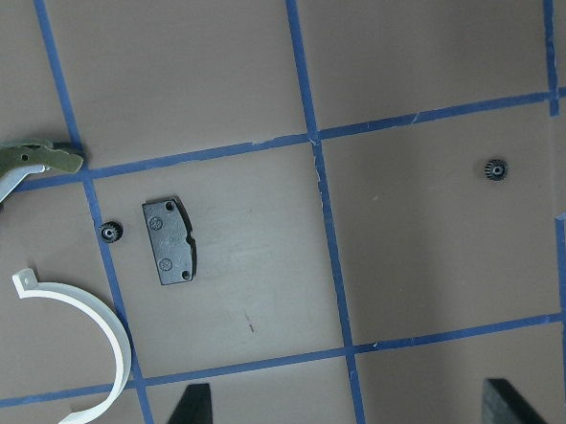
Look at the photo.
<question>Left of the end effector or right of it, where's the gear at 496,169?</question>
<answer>Right</answer>
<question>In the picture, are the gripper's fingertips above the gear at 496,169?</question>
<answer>No</answer>
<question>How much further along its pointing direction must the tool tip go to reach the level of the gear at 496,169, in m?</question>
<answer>0.308m</answer>
